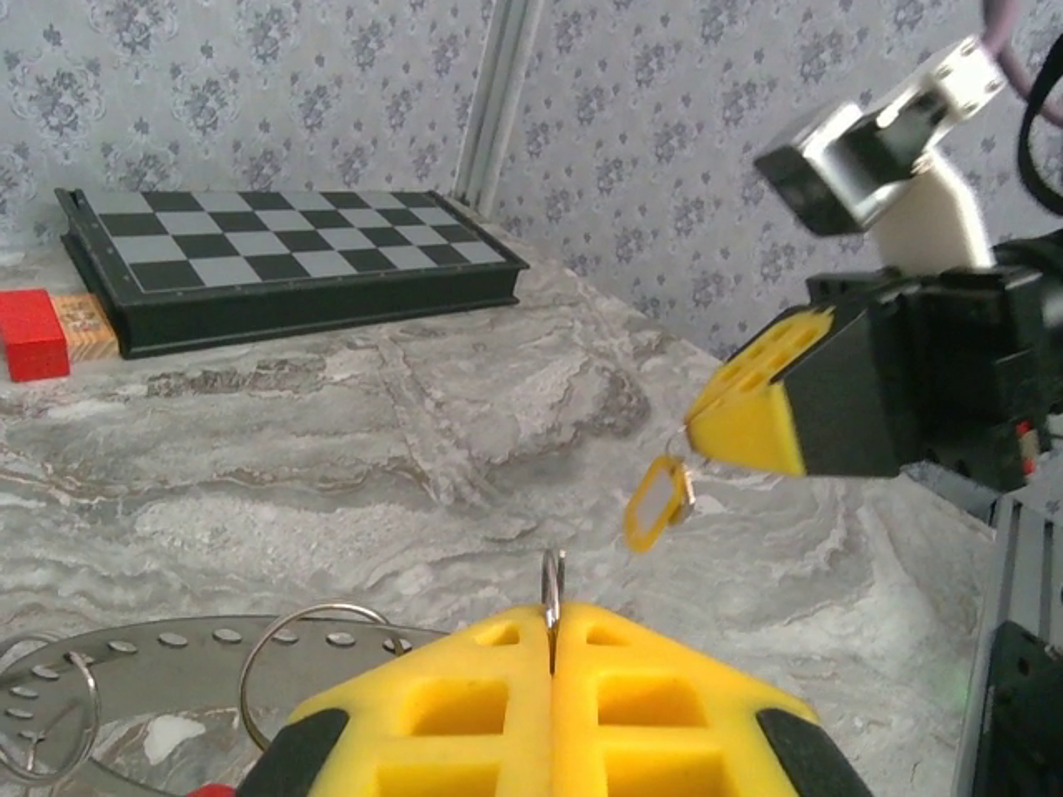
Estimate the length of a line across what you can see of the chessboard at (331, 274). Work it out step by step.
Physical size ~ 35.9 cm
Opposite edges: (80, 273), (517, 275)
Size in the image = sqrt((517 - 80)**2 + (275 - 273)**2) = 437 px
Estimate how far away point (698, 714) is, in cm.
6.5
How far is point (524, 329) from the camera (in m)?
0.62
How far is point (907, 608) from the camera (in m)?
0.46
